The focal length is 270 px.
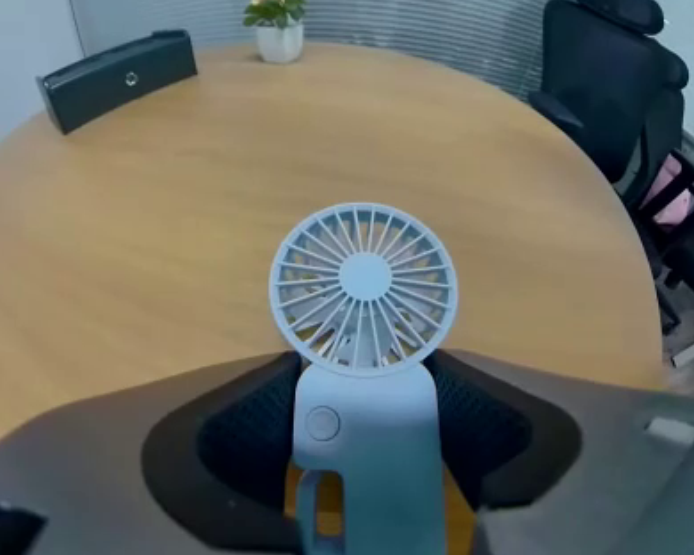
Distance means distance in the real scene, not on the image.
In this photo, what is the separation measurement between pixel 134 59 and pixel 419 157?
1.481ft

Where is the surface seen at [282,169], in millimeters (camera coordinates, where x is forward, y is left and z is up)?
(225, 60, 95)

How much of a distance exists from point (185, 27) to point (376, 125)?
43.59 inches

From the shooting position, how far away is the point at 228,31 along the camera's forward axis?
70.2 centimetres

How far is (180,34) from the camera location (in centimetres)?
31.2

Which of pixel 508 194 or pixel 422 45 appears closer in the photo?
pixel 508 194

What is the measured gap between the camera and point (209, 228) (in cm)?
18.8

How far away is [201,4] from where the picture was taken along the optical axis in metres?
0.611

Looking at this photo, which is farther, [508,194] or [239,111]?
[239,111]

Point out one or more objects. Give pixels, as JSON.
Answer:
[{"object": "fan", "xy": [362, 361]}]

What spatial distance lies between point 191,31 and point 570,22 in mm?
1355

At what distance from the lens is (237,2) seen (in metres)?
0.615

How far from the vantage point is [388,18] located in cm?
64.6

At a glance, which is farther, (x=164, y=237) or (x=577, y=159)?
(x=577, y=159)

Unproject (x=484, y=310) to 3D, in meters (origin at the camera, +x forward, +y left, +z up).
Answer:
(0.161, -0.086, -0.024)

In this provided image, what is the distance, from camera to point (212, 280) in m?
0.167

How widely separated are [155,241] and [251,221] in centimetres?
7.5

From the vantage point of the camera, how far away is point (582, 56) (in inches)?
17.19
